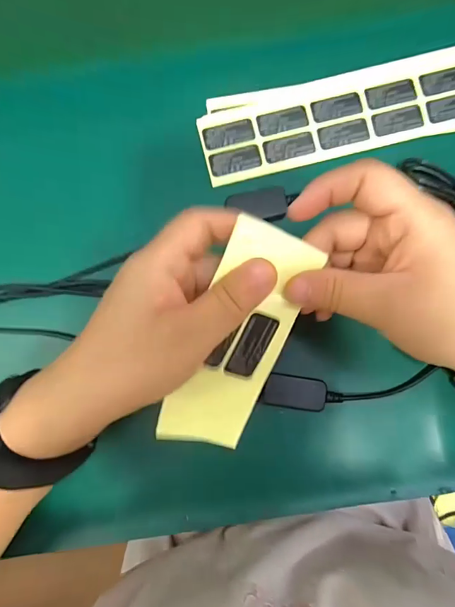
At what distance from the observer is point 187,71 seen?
2.533 ft

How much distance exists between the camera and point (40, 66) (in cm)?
64.8

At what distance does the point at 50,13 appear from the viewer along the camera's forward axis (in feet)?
2.091

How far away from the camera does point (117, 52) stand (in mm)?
719

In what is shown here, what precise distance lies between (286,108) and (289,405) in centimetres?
21.5

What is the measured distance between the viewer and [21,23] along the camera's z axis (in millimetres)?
609

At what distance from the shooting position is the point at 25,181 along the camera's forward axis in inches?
25.85

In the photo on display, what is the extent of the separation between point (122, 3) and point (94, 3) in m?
0.050

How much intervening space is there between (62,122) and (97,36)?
166mm

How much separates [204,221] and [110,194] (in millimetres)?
678

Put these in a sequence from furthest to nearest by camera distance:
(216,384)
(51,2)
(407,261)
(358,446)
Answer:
(51,2)
(358,446)
(216,384)
(407,261)

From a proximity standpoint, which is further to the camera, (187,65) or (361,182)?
(187,65)

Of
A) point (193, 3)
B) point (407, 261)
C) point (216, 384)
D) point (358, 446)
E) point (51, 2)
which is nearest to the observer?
point (407, 261)

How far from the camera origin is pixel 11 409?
168 mm

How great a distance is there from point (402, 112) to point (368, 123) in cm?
2.6

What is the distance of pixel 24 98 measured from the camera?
0.637 metres

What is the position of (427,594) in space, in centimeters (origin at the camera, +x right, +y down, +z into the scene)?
(9.8, 14.4, 18.4)

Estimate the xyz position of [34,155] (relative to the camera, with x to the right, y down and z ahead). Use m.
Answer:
(-0.343, -0.261, 0.663)

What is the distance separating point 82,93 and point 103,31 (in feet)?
0.371

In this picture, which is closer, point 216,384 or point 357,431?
point 216,384

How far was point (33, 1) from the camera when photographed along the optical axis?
2.016 ft

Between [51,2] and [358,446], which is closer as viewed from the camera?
[358,446]

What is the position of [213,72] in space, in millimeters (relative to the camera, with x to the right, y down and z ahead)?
(-30, -472, 786)
